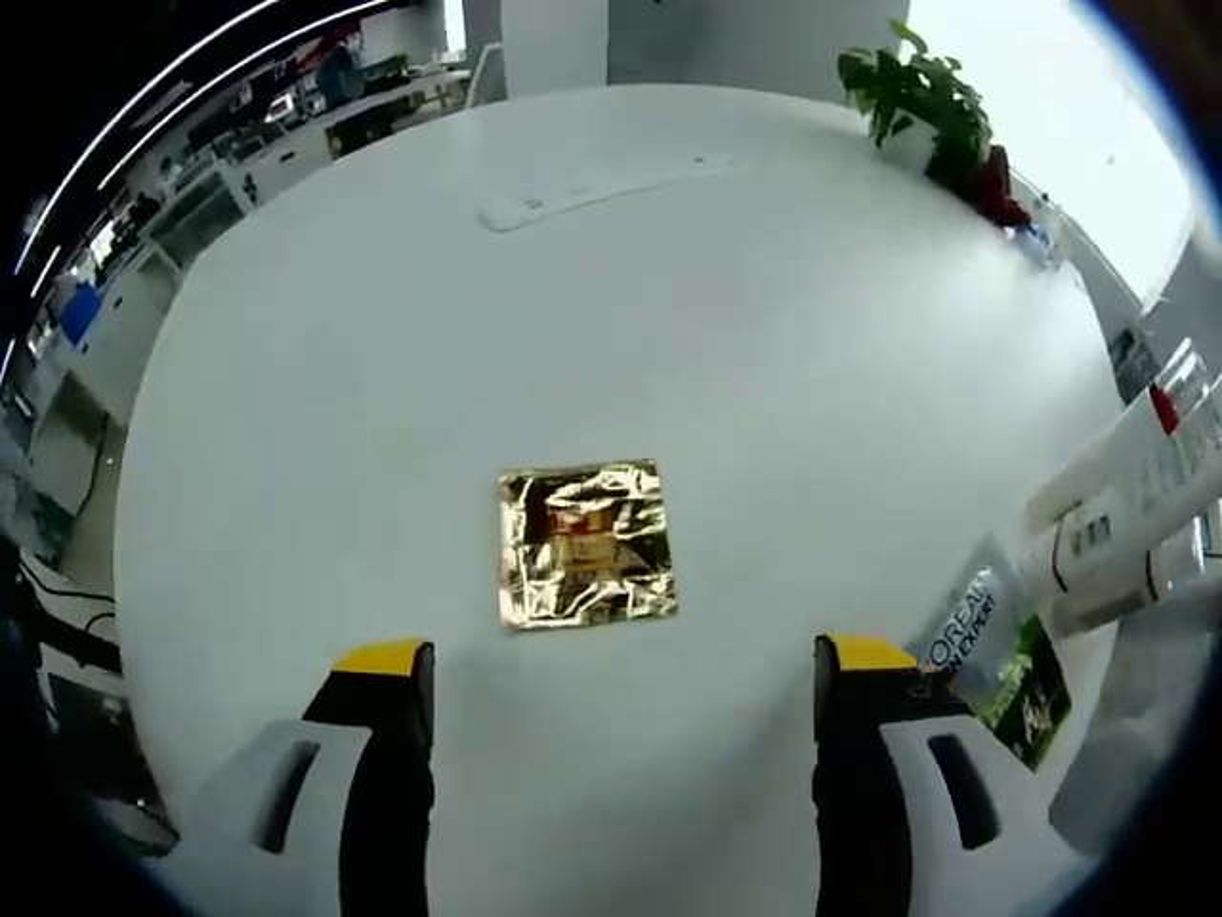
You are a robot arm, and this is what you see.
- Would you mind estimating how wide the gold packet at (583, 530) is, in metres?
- 0.061 metres
